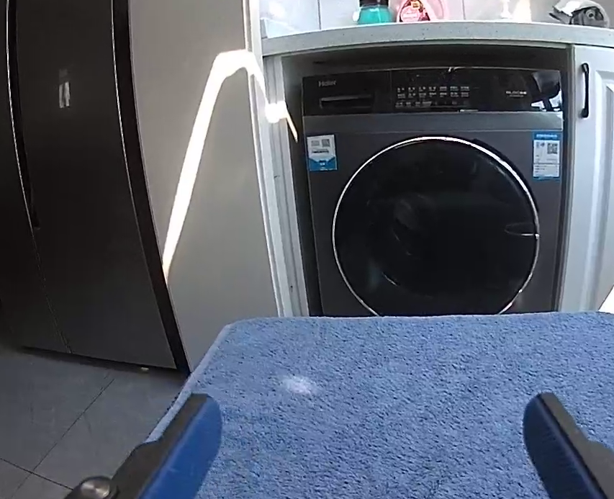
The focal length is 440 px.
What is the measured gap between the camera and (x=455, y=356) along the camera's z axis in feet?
1.615

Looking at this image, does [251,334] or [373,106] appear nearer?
[251,334]

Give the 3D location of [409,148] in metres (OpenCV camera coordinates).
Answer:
(0.218, -0.220, 0.923)

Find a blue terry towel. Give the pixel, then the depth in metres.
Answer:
(416, 476), 0.340 metres

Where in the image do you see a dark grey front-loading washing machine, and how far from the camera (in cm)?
(430,195), 94.4 cm

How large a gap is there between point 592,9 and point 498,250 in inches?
35.62

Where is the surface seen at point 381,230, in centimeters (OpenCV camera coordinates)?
(17.1, -4.5, 100.4)

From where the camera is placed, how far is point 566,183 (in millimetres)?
888

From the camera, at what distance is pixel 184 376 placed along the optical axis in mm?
1368

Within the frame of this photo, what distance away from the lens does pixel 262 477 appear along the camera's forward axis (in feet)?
1.187

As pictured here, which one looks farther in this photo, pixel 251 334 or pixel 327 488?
pixel 251 334

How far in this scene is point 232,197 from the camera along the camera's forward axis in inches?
40.10

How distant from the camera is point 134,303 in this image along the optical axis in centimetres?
128.3

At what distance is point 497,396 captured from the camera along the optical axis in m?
0.415

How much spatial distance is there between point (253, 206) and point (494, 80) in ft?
1.994

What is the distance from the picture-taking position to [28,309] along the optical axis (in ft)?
4.903

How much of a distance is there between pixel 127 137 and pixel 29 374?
107.5 cm

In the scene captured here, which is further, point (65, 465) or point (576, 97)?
point (65, 465)

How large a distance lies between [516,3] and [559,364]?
4.527 ft
